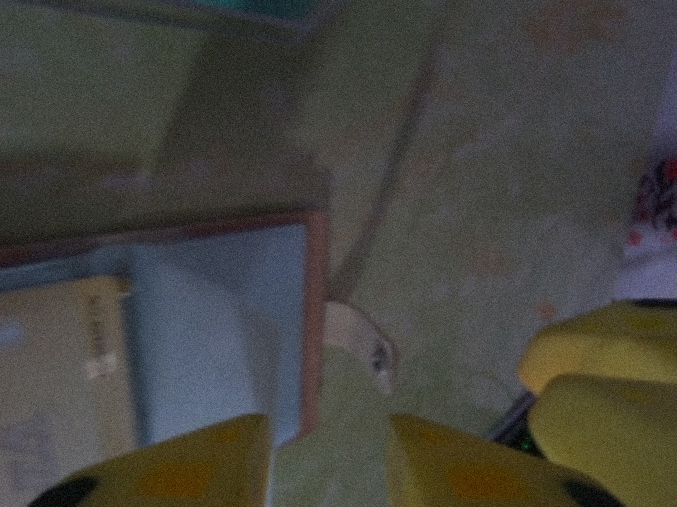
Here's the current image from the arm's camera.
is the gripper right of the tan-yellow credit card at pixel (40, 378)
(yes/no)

yes

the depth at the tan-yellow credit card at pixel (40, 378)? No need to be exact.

11 cm

